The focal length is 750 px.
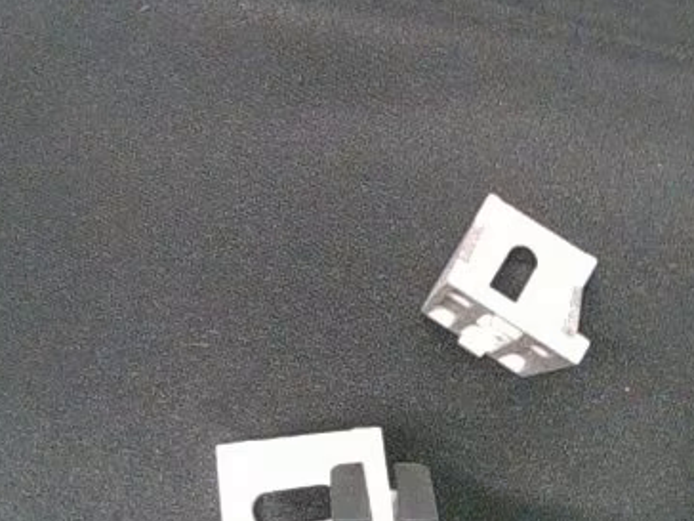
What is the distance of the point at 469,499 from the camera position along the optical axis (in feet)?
0.668

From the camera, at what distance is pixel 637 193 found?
0.228m

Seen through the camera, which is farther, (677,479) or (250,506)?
(677,479)

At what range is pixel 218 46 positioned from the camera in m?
0.228

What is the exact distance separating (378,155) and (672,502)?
126 mm

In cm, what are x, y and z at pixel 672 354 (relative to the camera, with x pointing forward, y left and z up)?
(21.8, -9.3, -2.7)

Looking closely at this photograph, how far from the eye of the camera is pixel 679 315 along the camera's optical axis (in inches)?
8.68

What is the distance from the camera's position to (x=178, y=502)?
198mm

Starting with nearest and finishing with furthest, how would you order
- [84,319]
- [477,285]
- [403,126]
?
[477,285] < [84,319] < [403,126]

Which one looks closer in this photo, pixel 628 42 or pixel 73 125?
pixel 73 125

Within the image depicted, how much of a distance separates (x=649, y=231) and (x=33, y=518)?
190 millimetres

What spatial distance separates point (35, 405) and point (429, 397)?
4.20 inches

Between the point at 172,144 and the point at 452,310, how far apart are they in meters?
0.096

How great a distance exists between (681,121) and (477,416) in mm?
113

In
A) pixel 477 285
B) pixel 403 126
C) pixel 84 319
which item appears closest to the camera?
pixel 477 285

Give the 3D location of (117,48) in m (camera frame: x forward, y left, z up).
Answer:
(0.225, 0.070, 0.065)

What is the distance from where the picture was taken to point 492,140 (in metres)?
0.228

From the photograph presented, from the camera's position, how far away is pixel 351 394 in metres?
0.207

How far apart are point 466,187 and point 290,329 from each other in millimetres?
67

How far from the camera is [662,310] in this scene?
220mm

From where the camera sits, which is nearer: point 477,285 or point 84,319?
point 477,285

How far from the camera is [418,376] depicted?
210mm

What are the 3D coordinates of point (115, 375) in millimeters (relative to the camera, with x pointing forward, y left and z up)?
(203, 63, -31)
